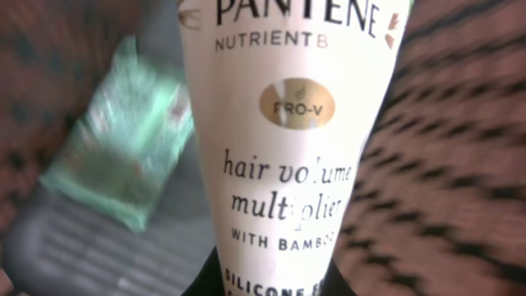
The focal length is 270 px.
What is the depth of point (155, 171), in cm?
21.8
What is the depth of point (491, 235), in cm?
13.9
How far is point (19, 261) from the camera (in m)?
0.22
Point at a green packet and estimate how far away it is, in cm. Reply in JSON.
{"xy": [110, 169], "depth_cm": 21.0}
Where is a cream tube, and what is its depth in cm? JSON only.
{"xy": [289, 58], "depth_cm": 4.8}
